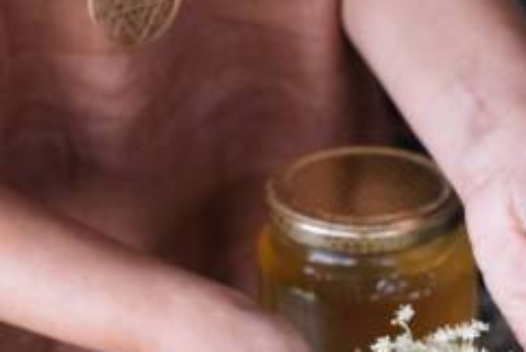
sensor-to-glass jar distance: 1026mm
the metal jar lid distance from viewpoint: 1041mm
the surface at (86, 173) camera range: 1065mm
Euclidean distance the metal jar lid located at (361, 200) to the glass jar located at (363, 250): 28mm
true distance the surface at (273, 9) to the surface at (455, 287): 160mm
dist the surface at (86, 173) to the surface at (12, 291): 103mm
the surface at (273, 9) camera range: 1093mm
